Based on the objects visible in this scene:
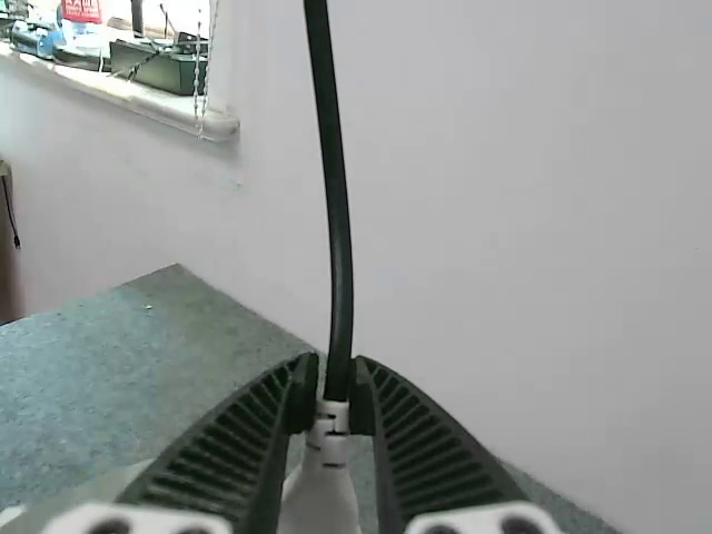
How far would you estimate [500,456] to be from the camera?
1.884ft

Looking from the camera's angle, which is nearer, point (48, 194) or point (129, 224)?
point (129, 224)

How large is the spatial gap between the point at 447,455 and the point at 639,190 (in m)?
0.39

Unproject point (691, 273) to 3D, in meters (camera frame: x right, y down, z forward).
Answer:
(0.259, 0.004, 0.402)

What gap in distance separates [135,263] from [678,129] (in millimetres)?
835

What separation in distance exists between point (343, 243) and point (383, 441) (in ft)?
0.16

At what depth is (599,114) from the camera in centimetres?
40.6

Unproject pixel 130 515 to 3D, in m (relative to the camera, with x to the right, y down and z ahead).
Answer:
(-0.034, 0.035, 0.072)

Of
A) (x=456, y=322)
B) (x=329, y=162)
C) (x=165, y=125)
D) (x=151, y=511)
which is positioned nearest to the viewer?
(x=151, y=511)

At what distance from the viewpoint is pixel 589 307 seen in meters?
0.46

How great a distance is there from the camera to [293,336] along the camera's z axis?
2.319ft

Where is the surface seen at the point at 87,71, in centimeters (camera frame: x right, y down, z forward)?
(-42.9, -30.0, 77.0)

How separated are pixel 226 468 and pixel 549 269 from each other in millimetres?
433

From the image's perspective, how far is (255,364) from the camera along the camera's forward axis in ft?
2.12

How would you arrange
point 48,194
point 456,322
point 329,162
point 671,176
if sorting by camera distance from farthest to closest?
point 48,194, point 456,322, point 671,176, point 329,162

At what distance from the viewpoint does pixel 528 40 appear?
420 millimetres

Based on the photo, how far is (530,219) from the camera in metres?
0.47

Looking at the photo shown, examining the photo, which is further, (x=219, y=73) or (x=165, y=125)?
(x=165, y=125)

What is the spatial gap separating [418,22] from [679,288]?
0.33 meters

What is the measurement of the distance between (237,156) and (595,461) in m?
0.56

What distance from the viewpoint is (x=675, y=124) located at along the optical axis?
1.233 feet

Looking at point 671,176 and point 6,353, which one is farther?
point 6,353

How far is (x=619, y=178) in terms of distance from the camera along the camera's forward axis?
1.353 ft
